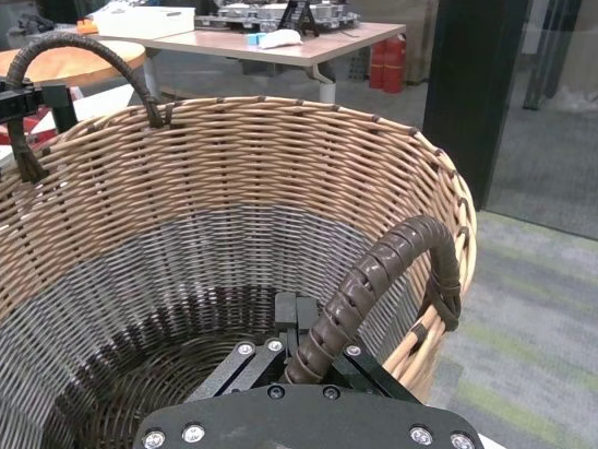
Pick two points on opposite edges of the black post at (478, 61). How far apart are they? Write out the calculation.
Real size ≈ 27.6 cm
Endpoints: (433, 55), (513, 67)
Size in pixels = √((513 - 433)² + (67 - 55)²) = 81 px
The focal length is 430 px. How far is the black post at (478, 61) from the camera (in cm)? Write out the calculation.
Depth = focal length × real size / size in pixels = 430 × 27.6 / 81 = 146.5 cm
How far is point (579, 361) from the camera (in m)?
1.14
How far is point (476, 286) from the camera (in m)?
1.40
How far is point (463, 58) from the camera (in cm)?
157.8
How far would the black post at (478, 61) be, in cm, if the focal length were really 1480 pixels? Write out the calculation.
Depth = focal length × real size / size in pixels = 1480 × 27.6 / 81 = 504.3 cm
